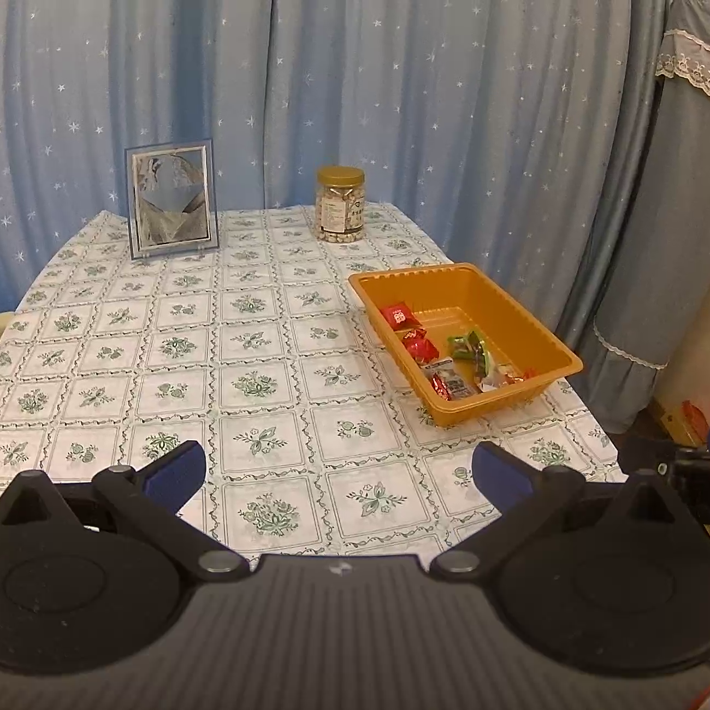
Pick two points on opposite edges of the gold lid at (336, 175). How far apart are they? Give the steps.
Physical size ≈ 9.3 cm
Edges: (316, 174), (364, 178)
Apparent size = √((364 − 316)² + (178 − 174)²) = 48 px
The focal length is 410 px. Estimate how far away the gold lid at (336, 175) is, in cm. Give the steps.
Distance = focal length × physical size / apparent size = 410 × 9.3 / 48 = 79.4 cm
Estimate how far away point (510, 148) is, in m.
1.004
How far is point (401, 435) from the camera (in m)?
0.429
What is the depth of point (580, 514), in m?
0.076
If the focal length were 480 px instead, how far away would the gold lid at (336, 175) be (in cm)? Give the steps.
Distance = focal length × physical size / apparent size = 480 × 9.3 / 48 = 93.0 cm
